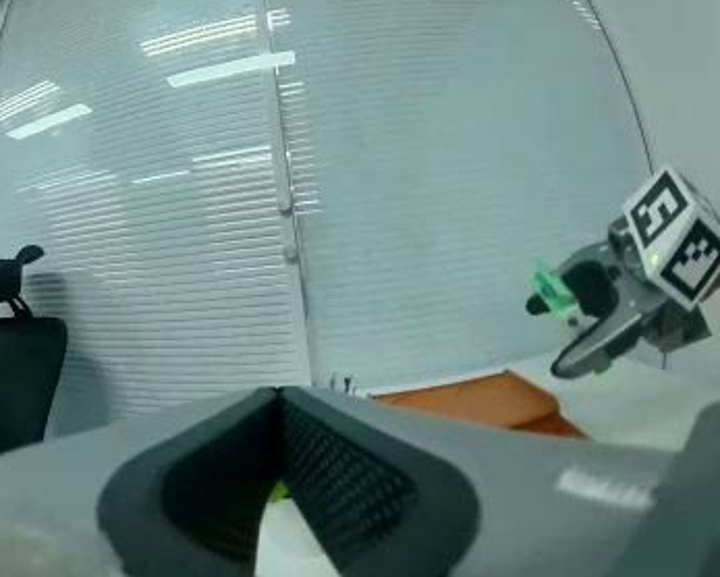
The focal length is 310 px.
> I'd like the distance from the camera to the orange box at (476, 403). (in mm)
About 443 mm
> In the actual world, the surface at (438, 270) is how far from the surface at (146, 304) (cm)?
About 70.3 cm
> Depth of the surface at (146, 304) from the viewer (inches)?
About 25.7 in
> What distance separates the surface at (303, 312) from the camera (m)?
About 0.696 m
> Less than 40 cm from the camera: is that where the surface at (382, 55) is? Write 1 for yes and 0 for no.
0
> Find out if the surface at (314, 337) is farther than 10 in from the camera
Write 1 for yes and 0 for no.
1
